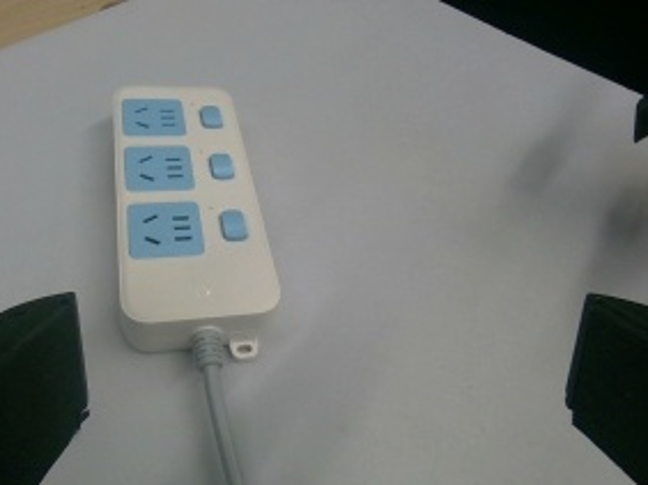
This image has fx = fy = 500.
Rotating the picture 90 degrees counterclockwise, which would sit farther right, the blue switch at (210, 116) or the small blue button at (230, 219)? -> The small blue button.
When the blue switch is dragged toward the photo's centre, which side of it trails, right or left? -> Left.
Printing this photo line by line beginning at the top, would the small blue button at (230, 219) start printing later than the blue switch? -> Yes.
